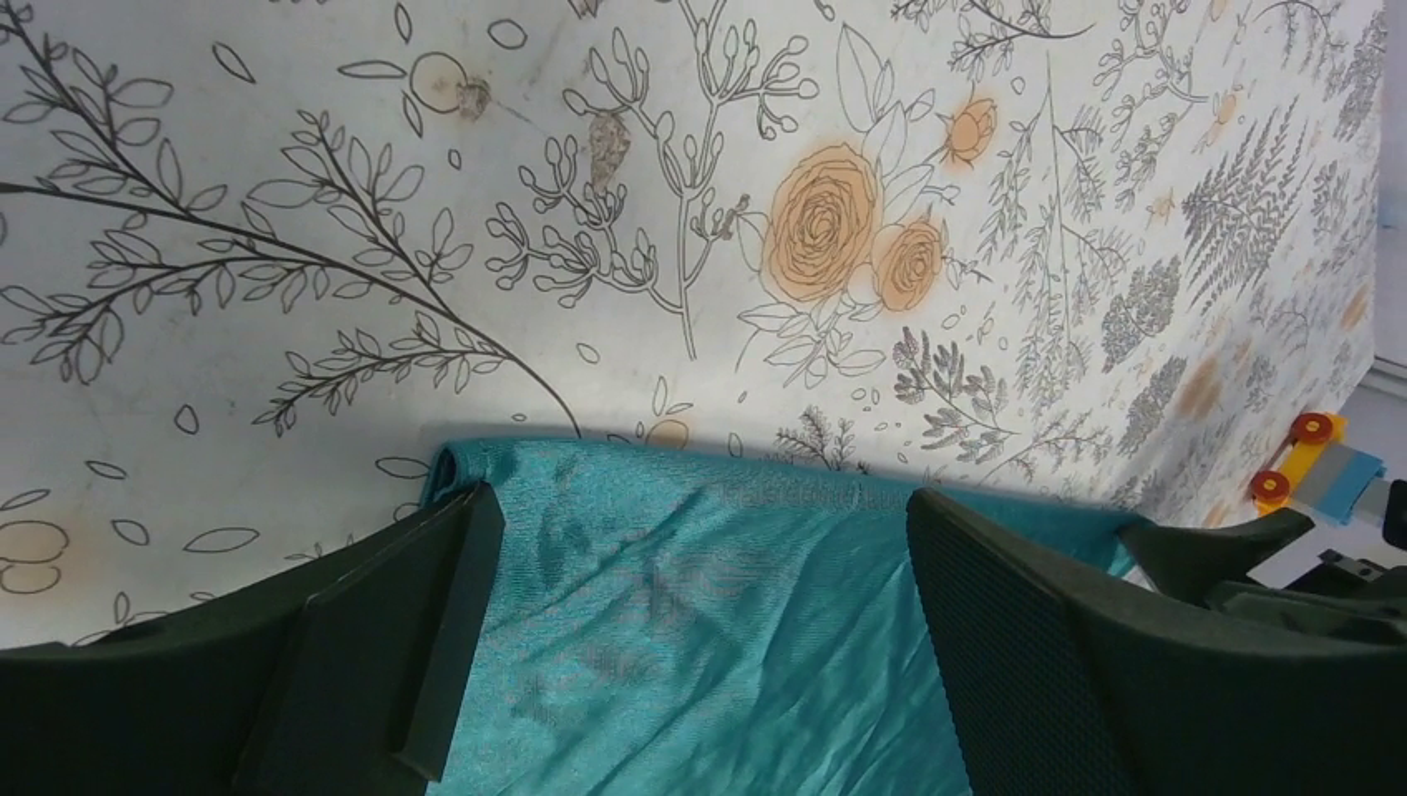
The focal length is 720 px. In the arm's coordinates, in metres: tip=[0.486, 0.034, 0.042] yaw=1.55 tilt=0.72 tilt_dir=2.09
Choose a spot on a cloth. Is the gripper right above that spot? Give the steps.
Cloth: at (705, 662)
Spot straight below the gripper: (629, 438)
Offset right in the image ≈ 0.024 m
Offset up in the image ≈ -0.096 m
Image right, in the arm's axes = (cos(yaw), sin(yaw)) = (cos(1.55), sin(1.55)) = (0.021, 1.000)
Image up, in the arm's axes = (-sin(yaw), cos(yaw)) = (-1.000, 0.021)
Move = offset right · image right + offset up · image up = 0.024 · (0.021, 1.000) + (-0.096) · (-1.000, 0.021) = (0.097, 0.022) m
Goal = tip + move = (0.486, 0.034) + (0.097, 0.022) = (0.583, 0.056) m
Length of the move = √(0.097² + 0.022²) = 0.099 m
Lined up (within 0.02 m)? 0.099 ≥ 0.02, so no
